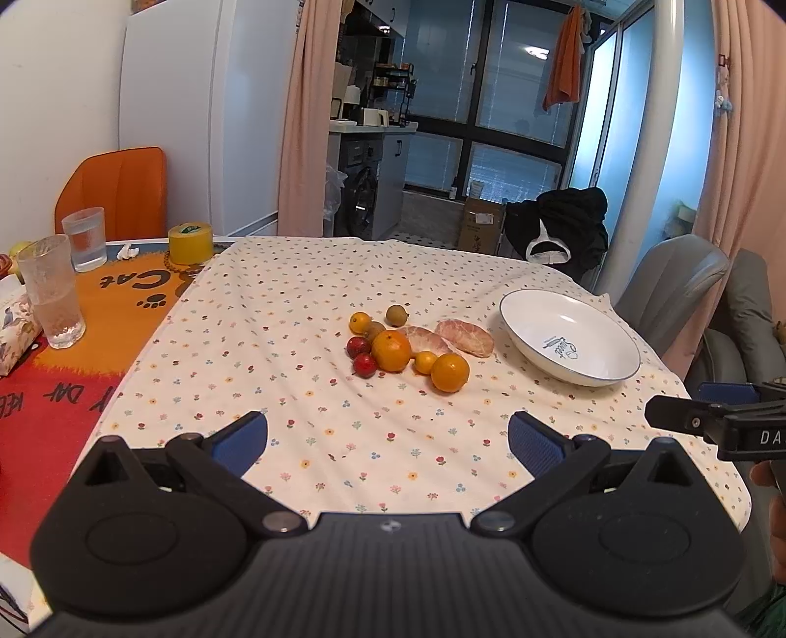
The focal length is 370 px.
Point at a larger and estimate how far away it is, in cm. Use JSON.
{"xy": [391, 349], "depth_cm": 36.8}
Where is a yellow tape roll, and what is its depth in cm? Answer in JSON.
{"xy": [190, 243], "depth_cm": 52.1}
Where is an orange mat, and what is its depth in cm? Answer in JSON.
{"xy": [123, 305], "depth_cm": 41.5}
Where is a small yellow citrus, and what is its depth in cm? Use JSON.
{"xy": [425, 361], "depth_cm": 37.6}
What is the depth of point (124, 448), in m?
0.072
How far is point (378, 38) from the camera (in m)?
2.268
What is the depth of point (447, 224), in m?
2.896
